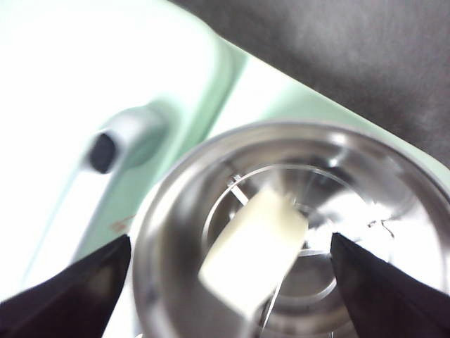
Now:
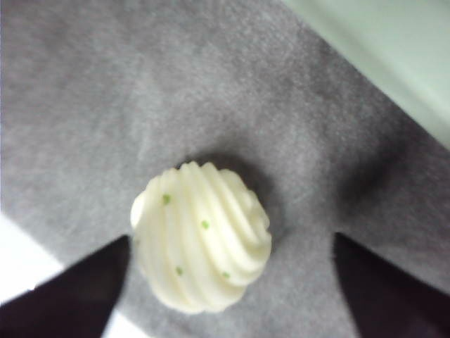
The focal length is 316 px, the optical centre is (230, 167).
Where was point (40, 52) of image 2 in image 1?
out of view
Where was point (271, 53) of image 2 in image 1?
out of view
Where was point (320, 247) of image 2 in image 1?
out of view
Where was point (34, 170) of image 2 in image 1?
out of view
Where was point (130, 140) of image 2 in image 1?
out of view
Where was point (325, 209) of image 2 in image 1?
out of view
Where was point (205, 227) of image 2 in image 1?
out of view
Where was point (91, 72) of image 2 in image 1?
out of view
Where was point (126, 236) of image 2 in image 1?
on the gripper
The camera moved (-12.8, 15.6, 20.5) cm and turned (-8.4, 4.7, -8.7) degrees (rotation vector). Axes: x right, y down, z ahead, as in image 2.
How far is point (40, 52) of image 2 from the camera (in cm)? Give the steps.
Match in image 1: out of view, so can't triangulate
Estimated depth: about 13.4 cm
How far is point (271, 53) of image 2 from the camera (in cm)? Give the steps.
Match in image 1: out of view, so can't triangulate
Estimated depth: about 12.2 cm
